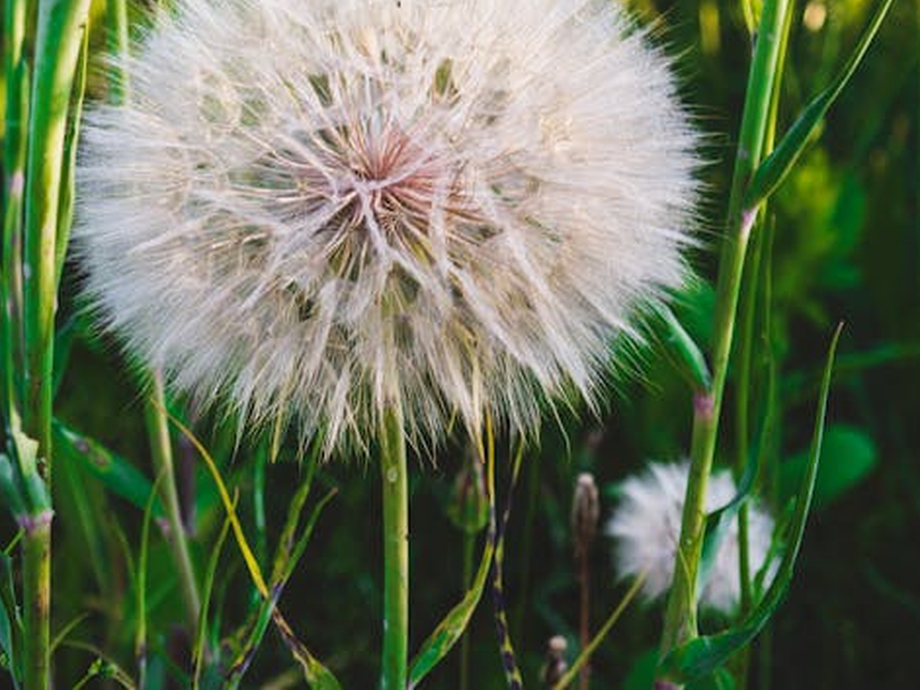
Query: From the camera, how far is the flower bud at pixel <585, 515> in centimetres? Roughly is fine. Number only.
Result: 35
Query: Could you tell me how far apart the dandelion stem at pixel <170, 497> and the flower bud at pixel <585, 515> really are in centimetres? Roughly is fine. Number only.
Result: 7
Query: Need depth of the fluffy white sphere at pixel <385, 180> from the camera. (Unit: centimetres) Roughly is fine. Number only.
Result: 32
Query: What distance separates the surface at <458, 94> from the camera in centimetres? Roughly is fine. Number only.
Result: 32
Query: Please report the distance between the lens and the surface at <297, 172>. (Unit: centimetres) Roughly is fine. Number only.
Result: 32
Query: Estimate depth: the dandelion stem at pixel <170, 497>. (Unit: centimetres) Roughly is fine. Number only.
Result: 35
